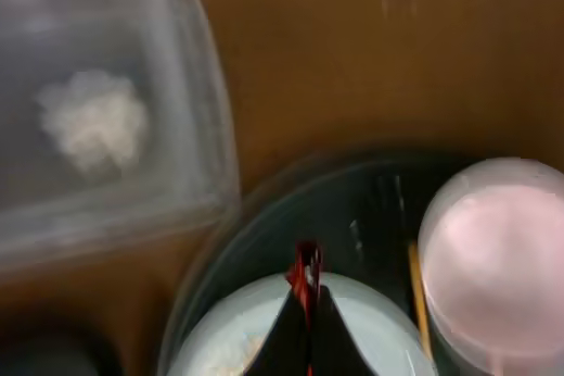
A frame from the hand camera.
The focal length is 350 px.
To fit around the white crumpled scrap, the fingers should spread 72 mm.
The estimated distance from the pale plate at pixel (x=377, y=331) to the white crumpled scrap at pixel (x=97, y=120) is 260 mm.
